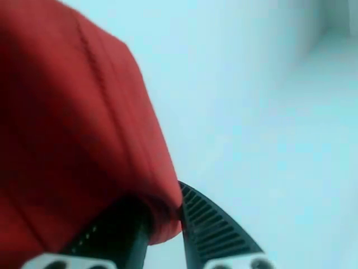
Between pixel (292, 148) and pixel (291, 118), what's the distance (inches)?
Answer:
About 3.6 inches, straight-line.
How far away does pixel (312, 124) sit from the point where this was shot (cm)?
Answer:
Somewhere near 64.6 centimeters.
